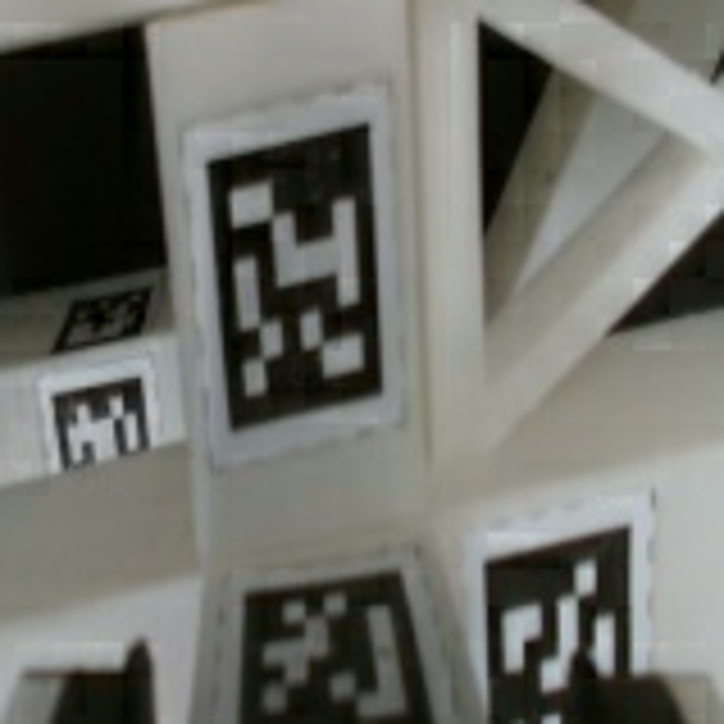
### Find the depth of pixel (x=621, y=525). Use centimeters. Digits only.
9.9

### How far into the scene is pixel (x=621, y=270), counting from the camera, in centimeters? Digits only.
10.3

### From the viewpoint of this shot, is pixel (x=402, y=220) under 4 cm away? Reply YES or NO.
NO

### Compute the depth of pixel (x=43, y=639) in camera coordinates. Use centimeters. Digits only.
9.0

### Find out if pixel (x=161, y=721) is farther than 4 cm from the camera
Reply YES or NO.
YES

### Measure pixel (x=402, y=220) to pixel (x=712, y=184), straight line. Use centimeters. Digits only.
4.5

